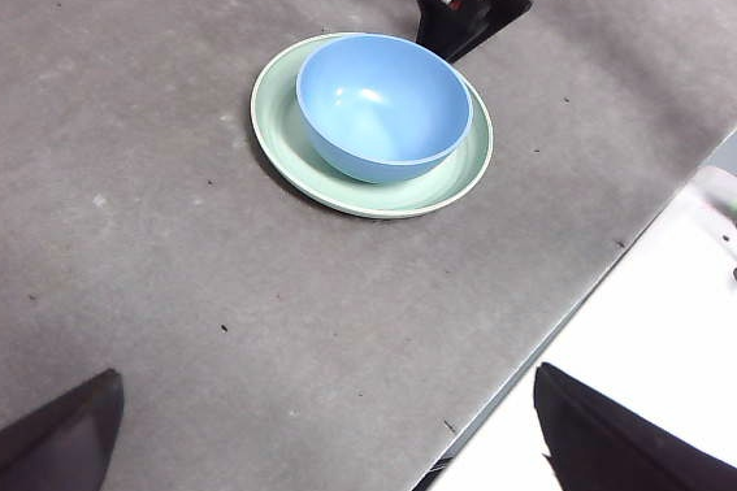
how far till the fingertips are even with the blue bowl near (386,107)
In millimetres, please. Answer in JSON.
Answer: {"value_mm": 415}
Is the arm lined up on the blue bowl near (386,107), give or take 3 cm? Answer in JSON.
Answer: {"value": false}
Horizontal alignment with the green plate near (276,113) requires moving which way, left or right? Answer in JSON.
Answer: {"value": "left"}
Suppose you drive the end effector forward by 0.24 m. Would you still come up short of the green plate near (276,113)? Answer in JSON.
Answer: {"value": true}
